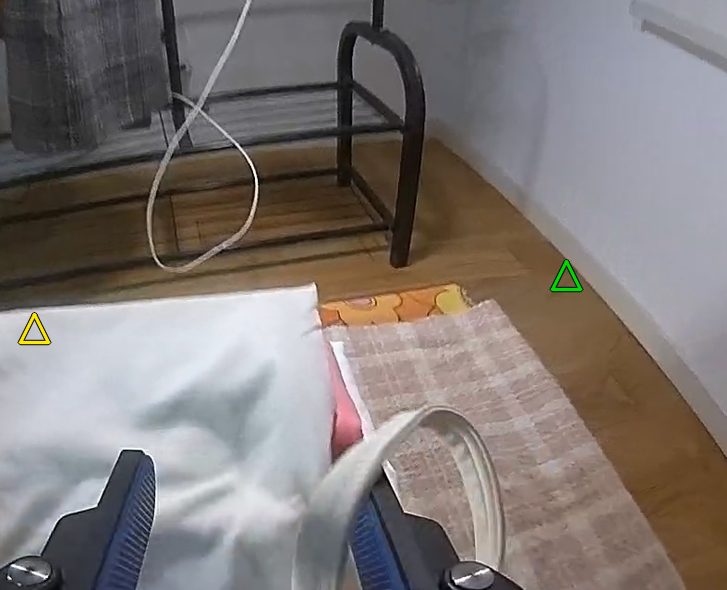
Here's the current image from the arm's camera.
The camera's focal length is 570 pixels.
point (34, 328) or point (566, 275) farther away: point (566, 275)
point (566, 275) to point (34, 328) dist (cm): 100
